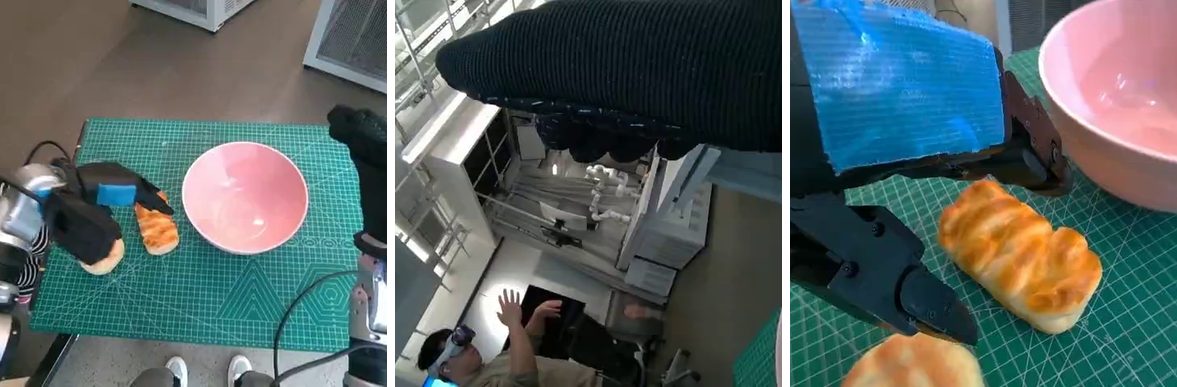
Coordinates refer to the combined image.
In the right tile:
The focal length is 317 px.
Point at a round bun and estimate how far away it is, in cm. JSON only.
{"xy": [915, 365], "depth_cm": 15.1}
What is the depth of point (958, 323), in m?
0.103
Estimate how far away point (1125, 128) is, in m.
0.287
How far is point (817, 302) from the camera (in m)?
0.223
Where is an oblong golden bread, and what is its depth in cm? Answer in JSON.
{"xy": [1020, 252], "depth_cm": 18.5}
